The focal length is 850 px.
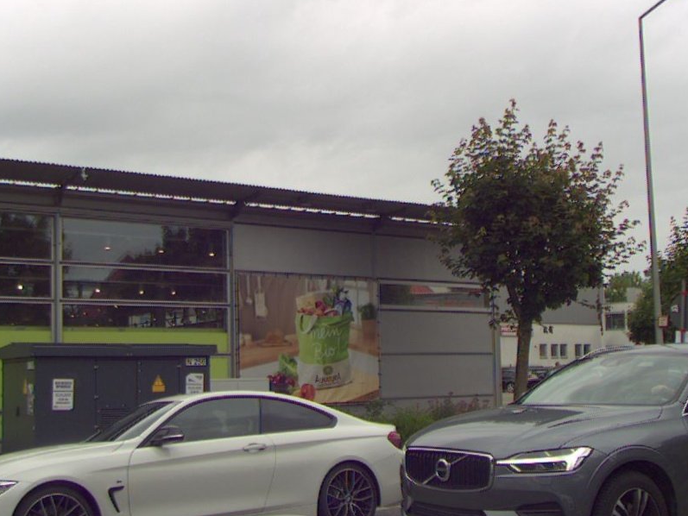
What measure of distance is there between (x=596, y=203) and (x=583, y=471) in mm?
13961

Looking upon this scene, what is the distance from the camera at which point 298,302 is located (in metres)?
18.7

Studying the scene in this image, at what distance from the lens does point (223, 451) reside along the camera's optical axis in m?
7.25

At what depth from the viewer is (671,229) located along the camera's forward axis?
83.0 feet

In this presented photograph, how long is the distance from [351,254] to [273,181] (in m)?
3.55

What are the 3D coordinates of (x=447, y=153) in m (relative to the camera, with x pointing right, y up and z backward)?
(2.04, 2.01, -17.65)

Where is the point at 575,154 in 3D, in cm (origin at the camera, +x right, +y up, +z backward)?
(482, 206, -1870)

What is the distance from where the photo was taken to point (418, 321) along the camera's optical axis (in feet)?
68.3

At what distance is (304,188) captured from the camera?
57.8ft

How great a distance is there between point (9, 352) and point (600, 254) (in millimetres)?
12259

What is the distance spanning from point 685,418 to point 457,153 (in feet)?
38.3

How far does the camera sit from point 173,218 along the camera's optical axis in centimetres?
1722

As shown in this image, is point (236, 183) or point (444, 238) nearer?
point (236, 183)

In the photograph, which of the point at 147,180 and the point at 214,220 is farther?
the point at 214,220

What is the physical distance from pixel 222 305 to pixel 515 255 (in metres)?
6.06

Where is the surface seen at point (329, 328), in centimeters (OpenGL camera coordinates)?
(-36, -152, -1912)

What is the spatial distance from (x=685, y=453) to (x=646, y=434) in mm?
419

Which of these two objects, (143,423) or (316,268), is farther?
(316,268)

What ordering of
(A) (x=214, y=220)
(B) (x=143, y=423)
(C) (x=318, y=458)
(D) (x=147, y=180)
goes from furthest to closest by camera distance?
(A) (x=214, y=220), (D) (x=147, y=180), (C) (x=318, y=458), (B) (x=143, y=423)

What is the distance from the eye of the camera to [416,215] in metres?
20.7

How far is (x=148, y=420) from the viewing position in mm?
7099

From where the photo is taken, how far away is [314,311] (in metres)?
18.9

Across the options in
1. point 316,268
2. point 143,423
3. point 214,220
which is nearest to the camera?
point 143,423
